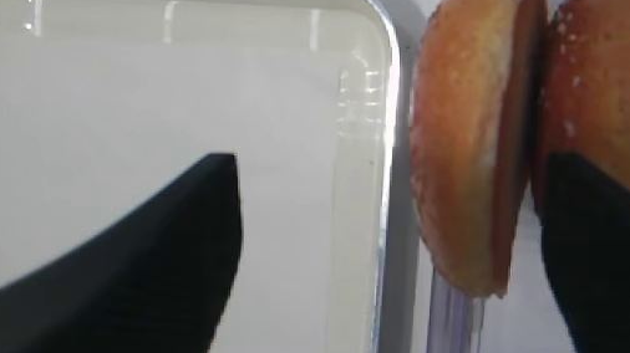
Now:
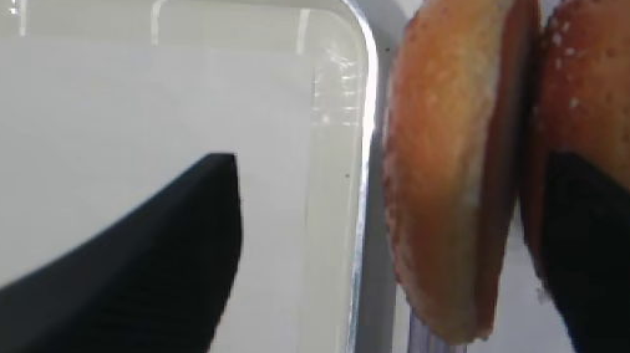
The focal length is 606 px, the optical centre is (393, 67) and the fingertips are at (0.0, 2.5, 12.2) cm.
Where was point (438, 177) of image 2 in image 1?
[459, 141]
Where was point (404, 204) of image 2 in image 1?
[428, 167]
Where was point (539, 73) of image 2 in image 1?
[546, 59]
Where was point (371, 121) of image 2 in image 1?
[393, 112]
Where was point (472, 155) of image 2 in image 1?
[489, 122]
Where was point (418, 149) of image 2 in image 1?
[442, 119]
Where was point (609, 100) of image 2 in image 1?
[606, 75]
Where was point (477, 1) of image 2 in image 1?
out of view
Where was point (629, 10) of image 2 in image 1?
[623, 0]
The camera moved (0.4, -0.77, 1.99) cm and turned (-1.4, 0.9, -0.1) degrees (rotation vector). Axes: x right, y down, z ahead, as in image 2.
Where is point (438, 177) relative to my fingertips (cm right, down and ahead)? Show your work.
Same point in image 1: (459, 141)
Lens distortion: small
Corrected for the turn = (459, 141) rotated by (1.4, -0.9, 0.1) degrees = (449, 126)
Shift in y = 126 - 177 = -51 px
Pixels from centre = 126 - 67 = 59 px
Depth = (focal length · move down - pixels from centre · move ahead) / shift = (606 · (-0.77) - 59 · 1.99) / (-51) = (-466.62 - 117.41) / (-51) = -584.03 / (-51) = 11.5 cm
Right of the camera = (x - centre x) · depth / focal length = (438 - 393) · 11.5 / 606 = 0.9 cm
Down from the camera = (y - centre y) · depth / focal length = (177 - 67) · 11.5 / 606 = 2.1 cm
Offset = (right, down, depth) - fingertips = (0.9, 2.1, 11.5) - (0.0, 2.5, 12.2) = (0.9, -0.4, -0.7) cm
Between the fingers? yes
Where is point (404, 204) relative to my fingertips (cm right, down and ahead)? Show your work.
Same point in image 1: (428, 167)
Lens distortion: small
Corrected for the turn = (428, 167) rotated by (1.4, -0.9, 0.1) degrees = (418, 152)
Shift in y = 152 - 204 = -52 px
Pixels from centre = 152 - 67 = 85 px
Depth = (focal length · move down - pixels from centre · move ahead) / shift = (606 · (-0.77) - 85 · 1.99) / (-52) = (-466.62 - 169.15) / (-52) = -635.77 / (-52) = 12.2 cm
Right of the camera = (x - centre x) · depth / focal length = (404 - 393) · 12.2 / 606 = 0.2 cm
Down from the camera = (y - centre y) · depth / focal length = (204 - 67) · 12.2 / 606 = 2.8 cm
Offset = (right, down, depth) - fingertips = (0.2, 2.8, 12.2) - (0.0, 2.5, 12.2) = (0.2, 0.3, 0.0) cm
Between the fingers? yes
